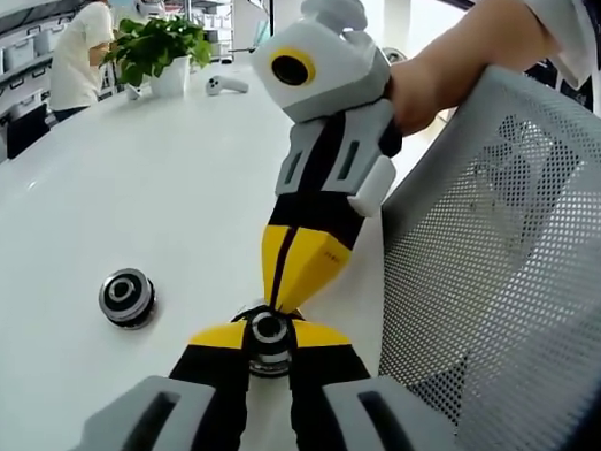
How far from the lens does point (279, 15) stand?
12.104 feet

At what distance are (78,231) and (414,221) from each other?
1.132 ft

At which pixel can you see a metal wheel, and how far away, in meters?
(269, 333), 0.126 meters

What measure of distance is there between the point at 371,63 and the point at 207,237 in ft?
0.586

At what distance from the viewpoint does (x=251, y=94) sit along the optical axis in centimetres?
58.7

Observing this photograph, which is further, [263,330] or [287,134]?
[287,134]

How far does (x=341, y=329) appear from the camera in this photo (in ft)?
0.482

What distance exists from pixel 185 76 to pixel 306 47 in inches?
29.25

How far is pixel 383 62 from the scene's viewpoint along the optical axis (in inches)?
4.92

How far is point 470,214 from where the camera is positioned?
0.154 m

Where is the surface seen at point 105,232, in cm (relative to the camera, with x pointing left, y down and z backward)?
(19.3, 1.0, -18.5)

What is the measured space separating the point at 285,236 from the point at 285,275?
22mm

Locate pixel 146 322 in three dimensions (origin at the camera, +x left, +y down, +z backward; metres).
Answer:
(0.102, 0.068, -0.132)

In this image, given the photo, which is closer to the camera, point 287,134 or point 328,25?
point 328,25

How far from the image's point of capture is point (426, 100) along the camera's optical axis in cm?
15.8

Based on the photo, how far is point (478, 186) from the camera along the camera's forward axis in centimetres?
15.3

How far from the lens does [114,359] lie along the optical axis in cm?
10.6

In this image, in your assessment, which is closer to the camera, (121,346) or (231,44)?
(121,346)
